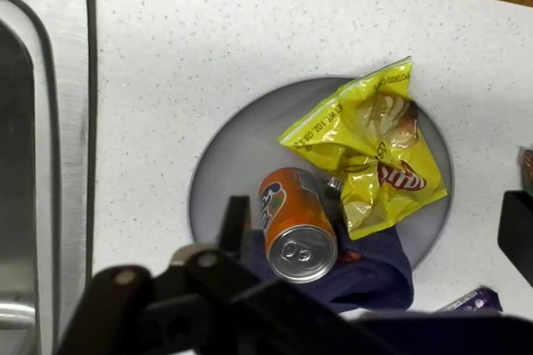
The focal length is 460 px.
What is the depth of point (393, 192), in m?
0.43
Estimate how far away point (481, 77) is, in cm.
44.1
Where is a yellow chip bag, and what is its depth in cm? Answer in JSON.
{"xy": [359, 137], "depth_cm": 38.9}
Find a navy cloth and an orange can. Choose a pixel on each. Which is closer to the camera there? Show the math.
Navy cloth: pixel (367, 281), depth ≈ 40.4 cm
Orange can: pixel (299, 233), depth ≈ 35.4 cm
Compare the depths: 35.4 < 40.4
Closer to the camera: orange can
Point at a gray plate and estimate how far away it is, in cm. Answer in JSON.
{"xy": [243, 154], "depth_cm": 43.1}
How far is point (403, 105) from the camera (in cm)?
40.8
